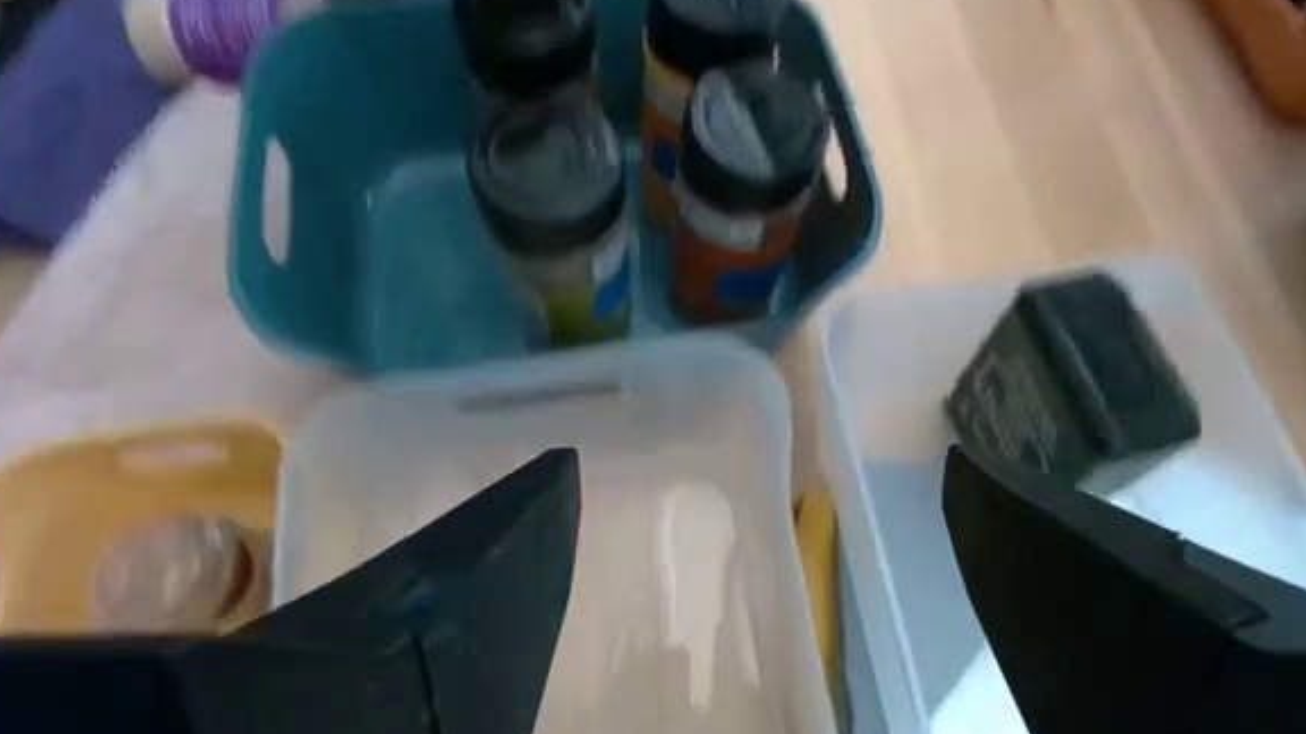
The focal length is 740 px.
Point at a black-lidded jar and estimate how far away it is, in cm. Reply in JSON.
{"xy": [545, 161], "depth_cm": 20.7}
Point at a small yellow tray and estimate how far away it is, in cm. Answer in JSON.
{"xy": [87, 488], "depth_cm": 23.3}
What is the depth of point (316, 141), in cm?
27.9
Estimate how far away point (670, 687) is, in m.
0.252
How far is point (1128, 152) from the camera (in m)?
0.349
